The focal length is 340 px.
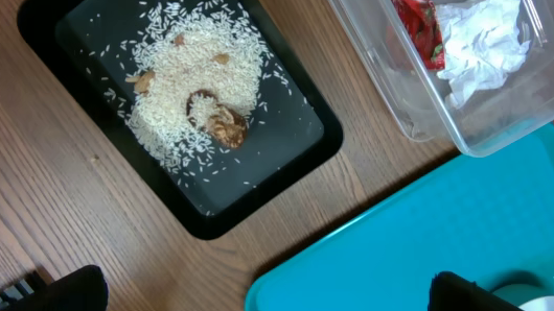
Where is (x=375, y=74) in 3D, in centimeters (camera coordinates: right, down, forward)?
(10.3, -8.5, 36.0)

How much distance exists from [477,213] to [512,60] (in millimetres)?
176

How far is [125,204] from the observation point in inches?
14.24

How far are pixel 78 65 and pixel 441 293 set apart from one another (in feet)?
1.18

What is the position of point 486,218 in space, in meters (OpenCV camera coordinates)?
(0.251, 0.076, 0.407)

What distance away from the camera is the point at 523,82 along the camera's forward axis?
358mm

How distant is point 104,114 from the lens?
33.7 cm

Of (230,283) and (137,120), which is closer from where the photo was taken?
(137,120)

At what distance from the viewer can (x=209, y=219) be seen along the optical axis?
37.5 cm

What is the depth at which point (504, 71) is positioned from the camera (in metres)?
0.35

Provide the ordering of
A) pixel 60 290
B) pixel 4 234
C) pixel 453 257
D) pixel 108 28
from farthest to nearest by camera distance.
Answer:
pixel 453 257 → pixel 4 234 → pixel 108 28 → pixel 60 290

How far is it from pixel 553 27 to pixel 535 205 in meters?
0.20

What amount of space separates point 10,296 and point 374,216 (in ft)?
1.36

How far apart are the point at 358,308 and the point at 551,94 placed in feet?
1.00

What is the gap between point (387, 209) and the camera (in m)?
0.39

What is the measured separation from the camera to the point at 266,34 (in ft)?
1.12

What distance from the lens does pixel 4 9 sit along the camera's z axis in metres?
0.32

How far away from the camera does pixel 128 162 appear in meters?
0.34

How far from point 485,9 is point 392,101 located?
4.72 inches

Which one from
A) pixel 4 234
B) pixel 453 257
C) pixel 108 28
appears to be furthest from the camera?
pixel 453 257

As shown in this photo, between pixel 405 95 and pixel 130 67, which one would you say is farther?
pixel 405 95

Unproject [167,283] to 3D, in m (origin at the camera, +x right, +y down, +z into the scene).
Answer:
(-0.126, 0.148, 0.384)

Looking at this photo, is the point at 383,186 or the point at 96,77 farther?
the point at 383,186
